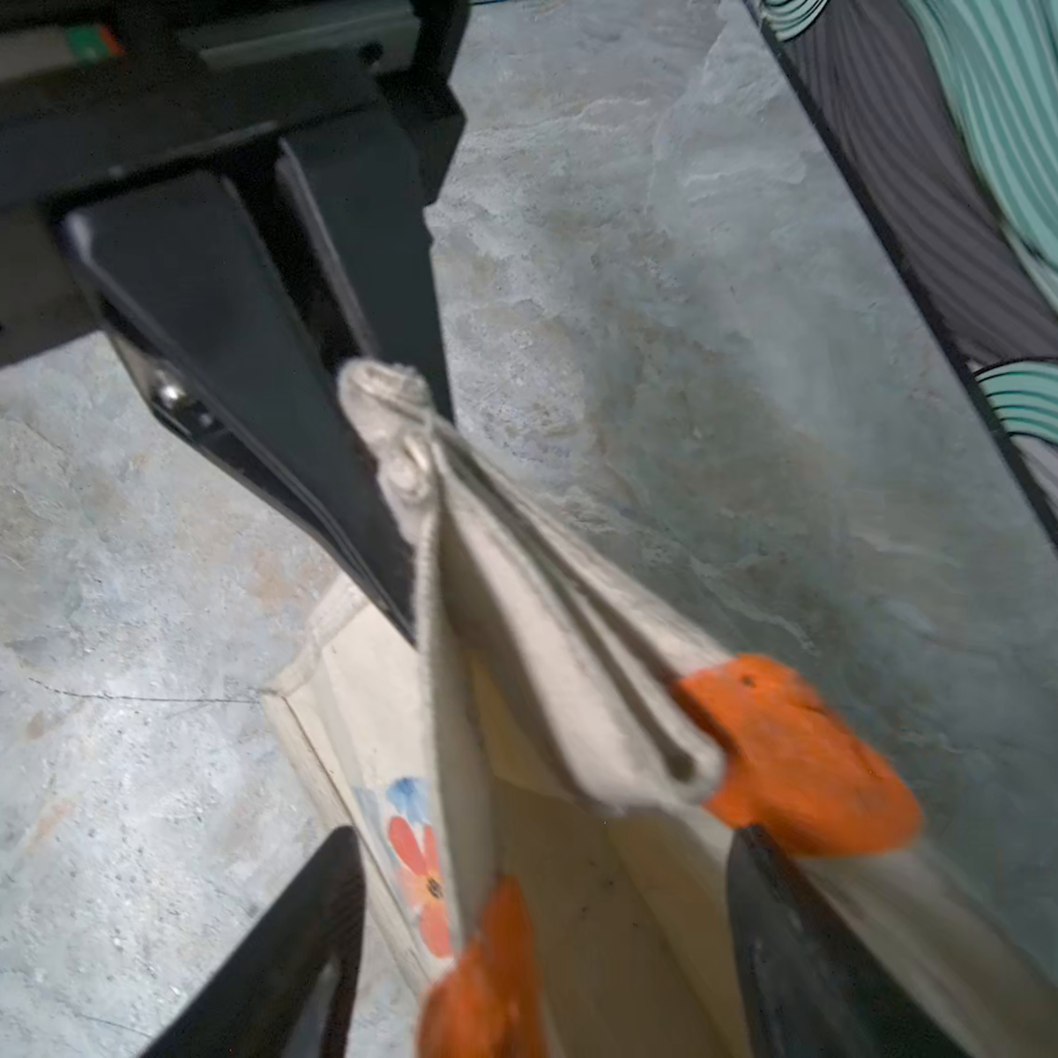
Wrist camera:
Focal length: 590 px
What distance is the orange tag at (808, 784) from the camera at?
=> Looks like 8.4 centimetres.
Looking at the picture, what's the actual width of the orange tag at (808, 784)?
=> 2.2 centimetres
